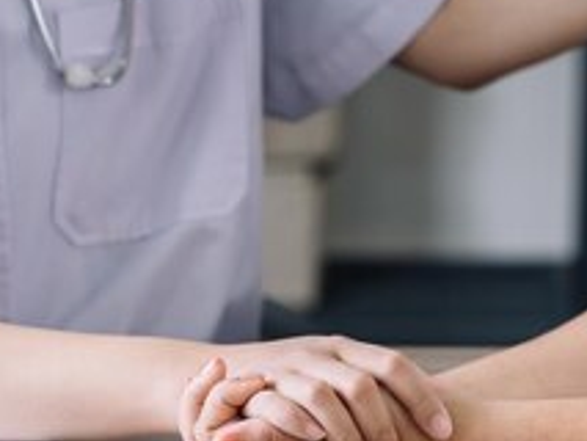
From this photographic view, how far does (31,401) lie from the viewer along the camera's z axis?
1442 mm

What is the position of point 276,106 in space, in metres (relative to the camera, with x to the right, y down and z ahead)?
(-0.01, -0.09, 1.98)

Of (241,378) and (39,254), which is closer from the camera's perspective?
(241,378)

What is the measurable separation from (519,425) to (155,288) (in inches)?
19.3

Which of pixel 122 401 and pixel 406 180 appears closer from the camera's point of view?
pixel 122 401

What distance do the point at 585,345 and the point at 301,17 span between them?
0.43 meters

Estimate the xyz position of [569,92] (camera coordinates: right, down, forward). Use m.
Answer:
(0.44, -0.20, 3.78)

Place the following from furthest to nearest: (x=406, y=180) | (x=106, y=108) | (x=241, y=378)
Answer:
(x=406, y=180)
(x=106, y=108)
(x=241, y=378)

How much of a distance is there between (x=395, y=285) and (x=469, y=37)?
1.94 m

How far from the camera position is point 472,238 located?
3.87 metres

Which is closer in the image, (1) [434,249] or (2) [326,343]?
(2) [326,343]

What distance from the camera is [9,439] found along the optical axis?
1446 millimetres

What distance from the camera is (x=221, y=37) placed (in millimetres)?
1799

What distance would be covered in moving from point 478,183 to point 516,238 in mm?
111

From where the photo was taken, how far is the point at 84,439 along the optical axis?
4.76 feet

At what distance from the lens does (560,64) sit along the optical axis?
375 cm

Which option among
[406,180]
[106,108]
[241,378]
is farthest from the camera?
[406,180]

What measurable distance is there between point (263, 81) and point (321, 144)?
1.64 m

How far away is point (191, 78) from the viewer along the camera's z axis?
1794mm

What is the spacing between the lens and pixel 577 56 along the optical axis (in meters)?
3.55

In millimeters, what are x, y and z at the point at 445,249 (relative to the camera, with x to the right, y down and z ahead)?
(246, 47, 3878)

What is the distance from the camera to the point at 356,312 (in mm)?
3687

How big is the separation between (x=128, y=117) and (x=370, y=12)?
0.23 meters
